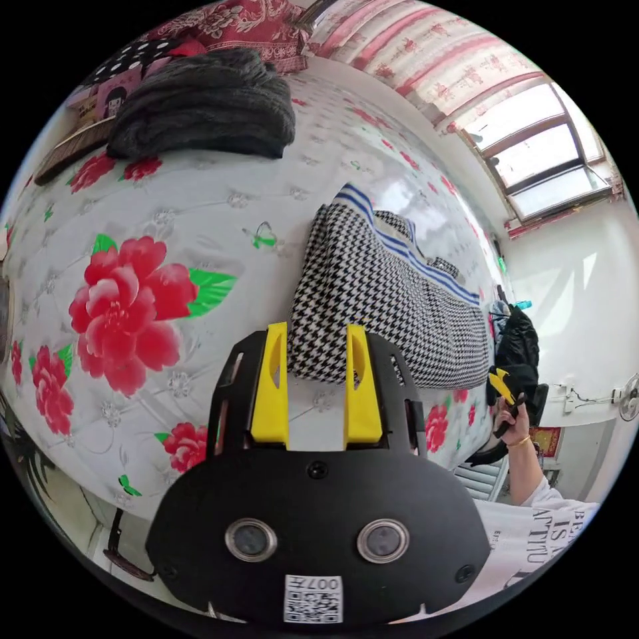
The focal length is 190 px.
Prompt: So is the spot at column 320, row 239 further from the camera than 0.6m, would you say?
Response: no

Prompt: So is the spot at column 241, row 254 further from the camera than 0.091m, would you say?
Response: yes

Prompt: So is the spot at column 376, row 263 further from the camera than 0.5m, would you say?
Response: no

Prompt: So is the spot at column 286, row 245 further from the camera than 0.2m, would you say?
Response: yes

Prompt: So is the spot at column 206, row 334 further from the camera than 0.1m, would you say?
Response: yes

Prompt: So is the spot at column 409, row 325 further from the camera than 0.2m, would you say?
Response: yes

